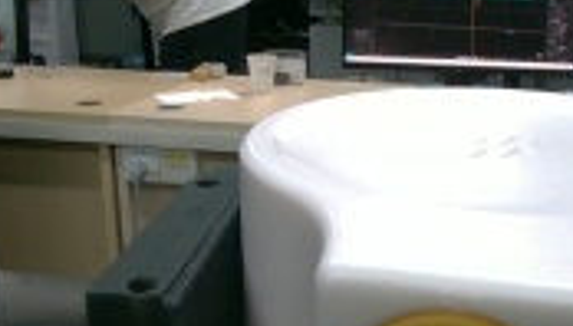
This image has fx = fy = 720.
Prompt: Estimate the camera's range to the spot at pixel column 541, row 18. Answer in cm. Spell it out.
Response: One hundred seventy centimetres

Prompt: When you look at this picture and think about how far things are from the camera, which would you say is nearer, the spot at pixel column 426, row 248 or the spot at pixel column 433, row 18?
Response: The spot at pixel column 426, row 248

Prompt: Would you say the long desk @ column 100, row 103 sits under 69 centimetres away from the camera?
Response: No

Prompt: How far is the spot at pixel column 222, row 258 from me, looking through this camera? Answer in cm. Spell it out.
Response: Eight centimetres

